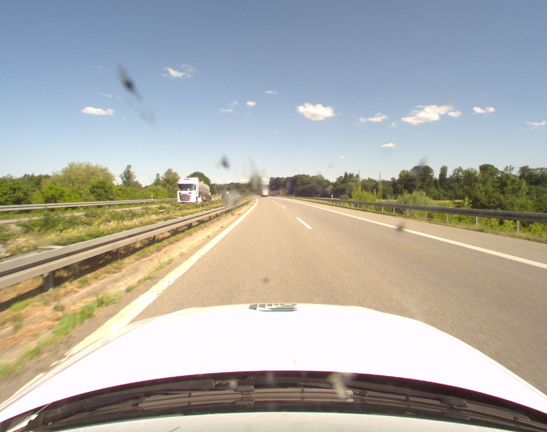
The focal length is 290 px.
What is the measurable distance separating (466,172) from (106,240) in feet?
169

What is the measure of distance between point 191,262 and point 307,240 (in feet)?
13.2

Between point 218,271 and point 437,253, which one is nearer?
point 218,271

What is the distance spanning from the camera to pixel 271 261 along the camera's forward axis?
6.60 meters

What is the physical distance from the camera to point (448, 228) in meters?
11.8

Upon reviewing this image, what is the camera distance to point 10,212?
21236mm

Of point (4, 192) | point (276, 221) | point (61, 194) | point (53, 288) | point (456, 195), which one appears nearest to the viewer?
point (53, 288)

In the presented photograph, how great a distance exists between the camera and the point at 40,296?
417 cm

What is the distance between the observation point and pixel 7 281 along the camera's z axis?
340 cm

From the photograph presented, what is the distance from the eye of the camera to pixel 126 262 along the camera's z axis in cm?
652

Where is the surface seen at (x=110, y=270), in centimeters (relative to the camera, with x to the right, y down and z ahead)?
(-320, 104, 579)

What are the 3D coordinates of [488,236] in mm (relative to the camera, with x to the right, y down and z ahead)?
(6932, 619, 9714)

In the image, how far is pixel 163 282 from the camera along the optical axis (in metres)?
5.23

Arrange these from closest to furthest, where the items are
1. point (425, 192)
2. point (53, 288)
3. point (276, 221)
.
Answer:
point (53, 288), point (276, 221), point (425, 192)

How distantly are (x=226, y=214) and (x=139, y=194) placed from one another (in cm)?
2869

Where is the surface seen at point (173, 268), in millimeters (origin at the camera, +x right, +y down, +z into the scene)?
(-2082, 1056, 6143)

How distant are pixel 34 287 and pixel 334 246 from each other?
261 inches

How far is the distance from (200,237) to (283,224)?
4992 mm

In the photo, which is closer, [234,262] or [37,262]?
[37,262]

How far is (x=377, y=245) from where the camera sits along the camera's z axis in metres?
8.48

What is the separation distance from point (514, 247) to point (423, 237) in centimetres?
230

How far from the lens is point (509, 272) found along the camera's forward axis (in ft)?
18.0

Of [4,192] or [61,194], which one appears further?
[61,194]
